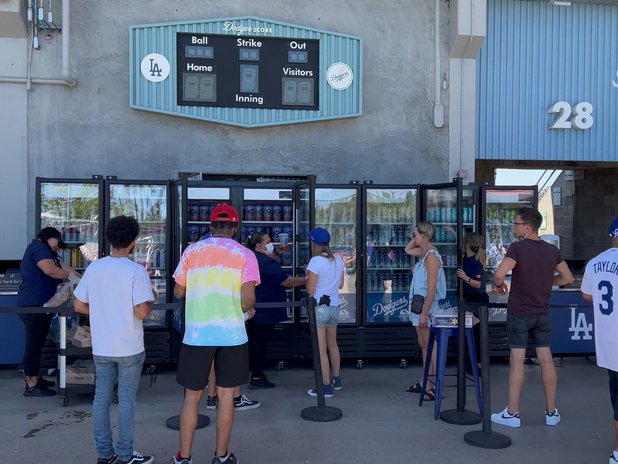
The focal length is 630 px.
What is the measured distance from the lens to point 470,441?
4865 millimetres

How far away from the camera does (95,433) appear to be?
4293mm

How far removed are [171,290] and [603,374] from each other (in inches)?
204

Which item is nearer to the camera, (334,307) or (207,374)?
(207,374)

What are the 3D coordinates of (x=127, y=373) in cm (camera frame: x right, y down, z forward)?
(-123, 96, 429)

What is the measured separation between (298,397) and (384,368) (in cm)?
168

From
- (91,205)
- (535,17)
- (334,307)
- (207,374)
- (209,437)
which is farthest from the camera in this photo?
(535,17)

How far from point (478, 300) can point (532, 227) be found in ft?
5.50

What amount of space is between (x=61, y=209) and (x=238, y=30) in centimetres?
323

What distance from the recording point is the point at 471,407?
19.4ft

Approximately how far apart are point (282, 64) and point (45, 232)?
3.80m

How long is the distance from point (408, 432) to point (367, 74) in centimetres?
528

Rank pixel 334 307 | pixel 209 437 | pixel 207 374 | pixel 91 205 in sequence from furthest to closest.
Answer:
1. pixel 91 205
2. pixel 334 307
3. pixel 209 437
4. pixel 207 374

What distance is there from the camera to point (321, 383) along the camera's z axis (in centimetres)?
548

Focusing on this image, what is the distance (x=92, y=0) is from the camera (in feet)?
26.6

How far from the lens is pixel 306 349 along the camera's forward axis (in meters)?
7.50

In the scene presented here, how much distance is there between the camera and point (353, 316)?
765cm

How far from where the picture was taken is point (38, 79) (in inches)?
312

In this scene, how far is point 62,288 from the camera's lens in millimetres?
6307

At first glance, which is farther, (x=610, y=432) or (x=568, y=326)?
(x=568, y=326)

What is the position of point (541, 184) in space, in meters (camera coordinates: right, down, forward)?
(6.34, -1.28, 16.99)

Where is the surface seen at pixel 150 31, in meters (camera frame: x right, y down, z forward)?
(-2.04, -2.58, 8.12)

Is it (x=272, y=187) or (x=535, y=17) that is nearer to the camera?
(x=272, y=187)
